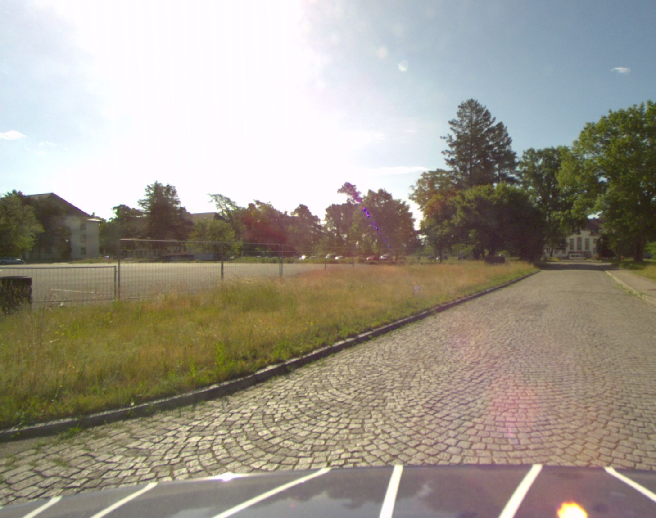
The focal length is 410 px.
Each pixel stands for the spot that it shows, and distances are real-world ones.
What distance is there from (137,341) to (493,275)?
21.7 metres

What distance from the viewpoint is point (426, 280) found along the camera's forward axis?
54.0ft

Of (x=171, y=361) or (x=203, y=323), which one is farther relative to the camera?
(x=203, y=323)

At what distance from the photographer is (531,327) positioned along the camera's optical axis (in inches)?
348

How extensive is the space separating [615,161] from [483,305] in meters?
34.0

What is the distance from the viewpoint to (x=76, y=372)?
567 centimetres

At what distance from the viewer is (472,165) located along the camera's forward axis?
71.8 meters

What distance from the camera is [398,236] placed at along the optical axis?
198 feet

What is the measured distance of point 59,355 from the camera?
6676 millimetres

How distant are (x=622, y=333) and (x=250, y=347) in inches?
301

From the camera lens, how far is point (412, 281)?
17330mm

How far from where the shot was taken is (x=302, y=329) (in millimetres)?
8238

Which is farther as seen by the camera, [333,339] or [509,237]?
[509,237]

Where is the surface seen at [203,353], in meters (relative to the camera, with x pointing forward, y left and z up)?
(6.51, 1.74, -1.40)

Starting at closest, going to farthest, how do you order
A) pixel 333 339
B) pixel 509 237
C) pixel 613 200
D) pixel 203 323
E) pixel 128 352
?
pixel 128 352 → pixel 333 339 → pixel 203 323 → pixel 613 200 → pixel 509 237

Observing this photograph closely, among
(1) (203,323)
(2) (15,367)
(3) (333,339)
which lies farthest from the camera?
(1) (203,323)

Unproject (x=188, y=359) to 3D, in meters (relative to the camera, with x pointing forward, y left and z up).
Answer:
(6.07, 1.82, -1.39)

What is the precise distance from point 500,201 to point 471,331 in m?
46.3

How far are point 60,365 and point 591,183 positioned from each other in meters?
49.8

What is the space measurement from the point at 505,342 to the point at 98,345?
7.04 meters

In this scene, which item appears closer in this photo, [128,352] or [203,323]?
[128,352]

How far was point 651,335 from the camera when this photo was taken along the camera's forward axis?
7531 mm

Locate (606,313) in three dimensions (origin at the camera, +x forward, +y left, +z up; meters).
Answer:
(10.79, -8.24, -1.60)
